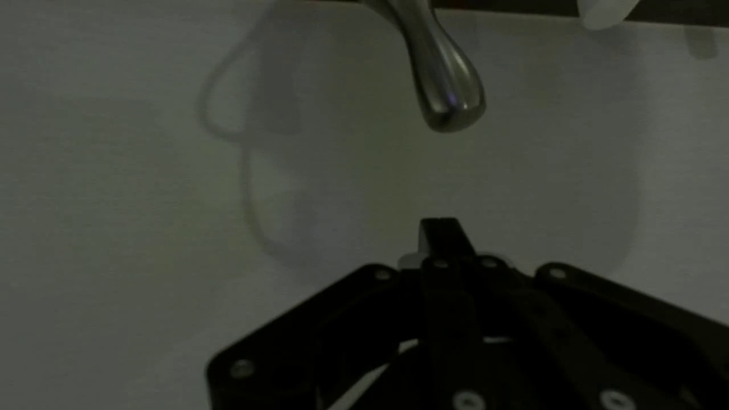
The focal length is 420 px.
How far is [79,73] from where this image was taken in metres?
0.28

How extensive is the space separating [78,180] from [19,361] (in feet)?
0.40

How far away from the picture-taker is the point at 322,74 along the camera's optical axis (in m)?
0.30

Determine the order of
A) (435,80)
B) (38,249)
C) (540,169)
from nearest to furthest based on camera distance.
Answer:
1. (435,80)
2. (38,249)
3. (540,169)

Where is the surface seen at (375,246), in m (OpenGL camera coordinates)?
(0.006, -0.030, -0.304)

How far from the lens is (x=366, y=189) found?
0.30 m

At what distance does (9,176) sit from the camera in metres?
0.27

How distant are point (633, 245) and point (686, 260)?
0.05 meters

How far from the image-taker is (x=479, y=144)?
31.5 cm

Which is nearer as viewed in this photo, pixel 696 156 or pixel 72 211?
pixel 72 211

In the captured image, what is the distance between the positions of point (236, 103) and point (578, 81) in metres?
0.26

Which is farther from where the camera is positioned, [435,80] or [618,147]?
[618,147]

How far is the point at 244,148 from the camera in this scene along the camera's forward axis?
29.2 cm

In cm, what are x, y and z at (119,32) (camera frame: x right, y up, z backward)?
(-16.6, 11.7, -28.1)

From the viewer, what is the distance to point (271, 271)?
295 mm

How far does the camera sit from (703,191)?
336 mm

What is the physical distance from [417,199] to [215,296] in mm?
158

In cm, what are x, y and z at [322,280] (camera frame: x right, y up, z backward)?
(-3.2, -5.4, -29.9)

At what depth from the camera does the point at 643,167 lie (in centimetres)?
33.1

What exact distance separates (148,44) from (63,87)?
61 millimetres

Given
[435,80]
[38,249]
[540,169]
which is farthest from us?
[540,169]

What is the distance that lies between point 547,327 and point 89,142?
0.30 metres

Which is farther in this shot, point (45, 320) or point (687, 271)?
point (687, 271)
